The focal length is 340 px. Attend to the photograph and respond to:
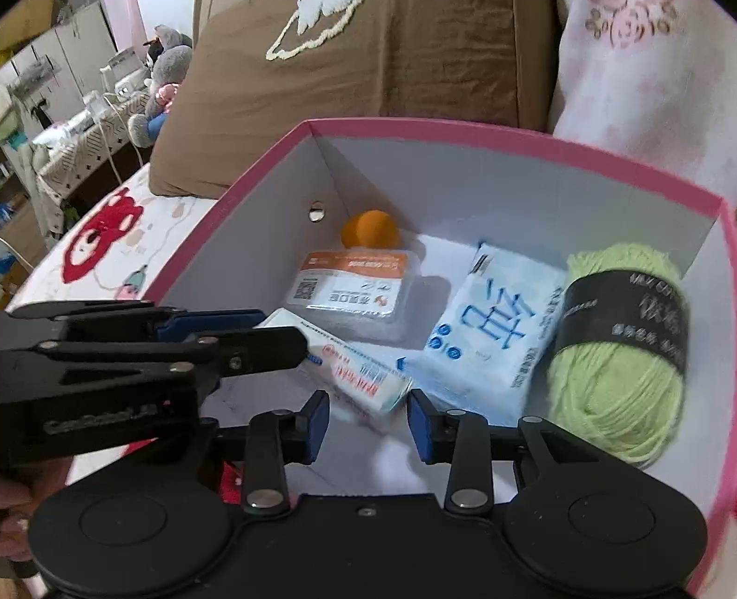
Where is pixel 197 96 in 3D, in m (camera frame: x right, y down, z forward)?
(-0.244, -0.298, 0.394)

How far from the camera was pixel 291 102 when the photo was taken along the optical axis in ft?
0.92

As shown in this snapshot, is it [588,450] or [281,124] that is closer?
[588,450]

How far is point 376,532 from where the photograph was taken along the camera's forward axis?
4.8 cm

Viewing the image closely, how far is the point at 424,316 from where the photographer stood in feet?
0.78

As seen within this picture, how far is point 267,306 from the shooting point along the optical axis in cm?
26.3

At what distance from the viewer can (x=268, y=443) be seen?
2.98 inches

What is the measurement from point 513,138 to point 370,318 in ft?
0.45

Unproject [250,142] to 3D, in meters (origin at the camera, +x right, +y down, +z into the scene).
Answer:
(-0.126, -0.171, 0.333)

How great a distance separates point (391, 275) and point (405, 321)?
0.103ft

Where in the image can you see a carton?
[354, 370]

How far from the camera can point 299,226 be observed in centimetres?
26.9

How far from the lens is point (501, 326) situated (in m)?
0.19

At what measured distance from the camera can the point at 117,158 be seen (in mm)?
908

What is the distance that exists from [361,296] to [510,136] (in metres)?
0.13

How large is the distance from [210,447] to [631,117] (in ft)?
0.79

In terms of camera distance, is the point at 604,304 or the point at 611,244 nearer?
the point at 604,304

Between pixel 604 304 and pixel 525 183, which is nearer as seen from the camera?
pixel 604 304
